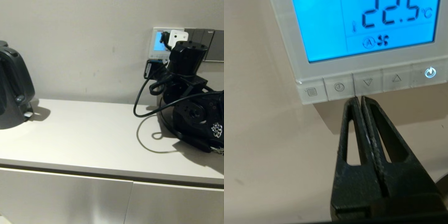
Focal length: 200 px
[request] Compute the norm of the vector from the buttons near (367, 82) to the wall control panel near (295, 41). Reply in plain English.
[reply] Roughly 4.3 centimetres.
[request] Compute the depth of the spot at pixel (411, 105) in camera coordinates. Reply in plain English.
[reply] Maybe 14.3 centimetres.
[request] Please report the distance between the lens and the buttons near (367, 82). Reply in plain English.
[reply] 11.0 centimetres.
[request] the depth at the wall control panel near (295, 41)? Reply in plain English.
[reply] I'd say 9.5 centimetres.
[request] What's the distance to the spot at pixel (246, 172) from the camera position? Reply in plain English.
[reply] The spot at pixel (246, 172) sits about 18.0 centimetres away.
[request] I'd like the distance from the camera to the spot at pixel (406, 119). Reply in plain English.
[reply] The depth is 15.0 centimetres.
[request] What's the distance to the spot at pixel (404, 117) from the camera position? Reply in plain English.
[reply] 14.9 centimetres from the camera.
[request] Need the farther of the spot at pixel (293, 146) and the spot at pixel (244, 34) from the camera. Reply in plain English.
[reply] The more distant is the spot at pixel (293, 146).
